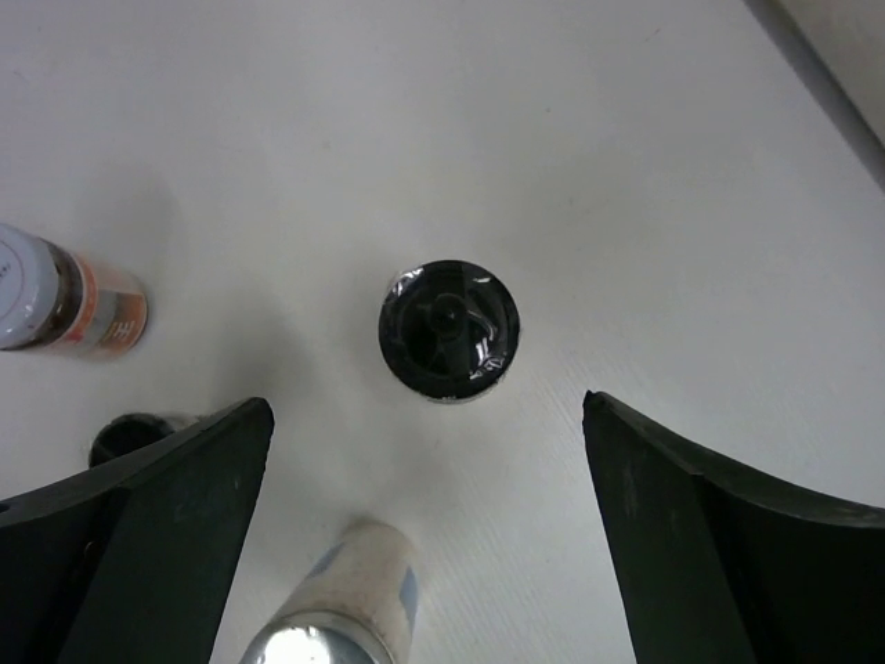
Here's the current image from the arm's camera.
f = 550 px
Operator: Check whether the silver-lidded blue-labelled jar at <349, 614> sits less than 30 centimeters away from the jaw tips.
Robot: yes
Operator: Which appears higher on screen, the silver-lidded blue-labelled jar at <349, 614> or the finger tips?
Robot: the finger tips
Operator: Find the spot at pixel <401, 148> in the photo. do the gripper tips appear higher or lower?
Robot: lower
